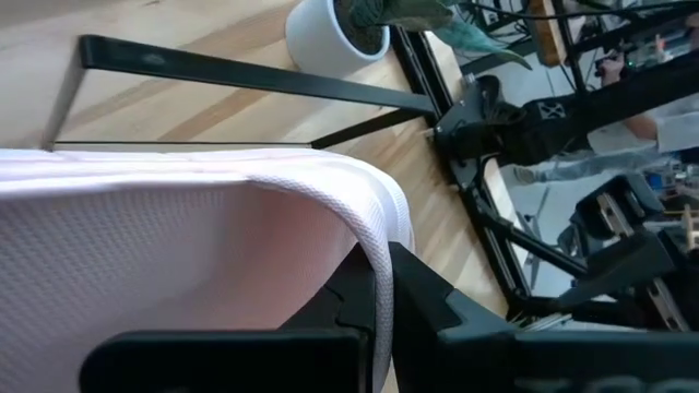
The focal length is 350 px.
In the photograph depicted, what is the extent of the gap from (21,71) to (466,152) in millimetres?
543

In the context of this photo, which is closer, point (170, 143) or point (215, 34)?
point (170, 143)

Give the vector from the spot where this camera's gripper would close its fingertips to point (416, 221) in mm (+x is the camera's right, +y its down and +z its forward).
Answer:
(88, 13, 427)

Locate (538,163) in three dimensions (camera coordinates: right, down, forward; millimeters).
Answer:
(274, -54, 516)

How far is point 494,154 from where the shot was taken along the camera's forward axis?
0.580 metres

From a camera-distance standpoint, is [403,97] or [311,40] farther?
[311,40]

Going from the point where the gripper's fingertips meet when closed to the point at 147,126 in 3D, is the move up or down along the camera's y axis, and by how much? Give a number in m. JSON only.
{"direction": "up", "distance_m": 0.078}

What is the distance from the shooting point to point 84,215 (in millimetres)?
99

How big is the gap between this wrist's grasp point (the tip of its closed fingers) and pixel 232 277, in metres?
0.065

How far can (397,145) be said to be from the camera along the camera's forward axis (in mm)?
524

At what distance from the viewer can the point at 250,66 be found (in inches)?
5.94

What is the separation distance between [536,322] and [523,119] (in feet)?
1.325

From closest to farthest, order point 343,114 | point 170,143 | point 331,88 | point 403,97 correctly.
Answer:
point 331,88 < point 403,97 < point 170,143 < point 343,114

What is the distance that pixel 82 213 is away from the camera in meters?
0.098

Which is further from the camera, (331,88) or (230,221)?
(331,88)

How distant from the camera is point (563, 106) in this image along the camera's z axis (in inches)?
18.92

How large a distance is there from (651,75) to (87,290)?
56.2cm

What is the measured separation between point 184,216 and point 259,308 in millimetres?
50

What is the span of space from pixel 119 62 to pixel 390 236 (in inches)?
4.15

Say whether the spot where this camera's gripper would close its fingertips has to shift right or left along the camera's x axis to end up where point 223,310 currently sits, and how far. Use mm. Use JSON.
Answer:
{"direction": "left", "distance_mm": 61}

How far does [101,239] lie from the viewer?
0.344 ft

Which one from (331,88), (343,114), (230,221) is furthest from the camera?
(343,114)

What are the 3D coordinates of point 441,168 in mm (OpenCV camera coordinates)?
(153, -53, 603)

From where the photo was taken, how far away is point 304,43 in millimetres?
382

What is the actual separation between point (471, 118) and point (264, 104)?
42.4 cm

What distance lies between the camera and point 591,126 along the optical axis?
0.464 metres

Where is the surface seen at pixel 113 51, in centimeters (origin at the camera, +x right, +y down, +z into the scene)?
(-7.8, -4.8, 11.5)
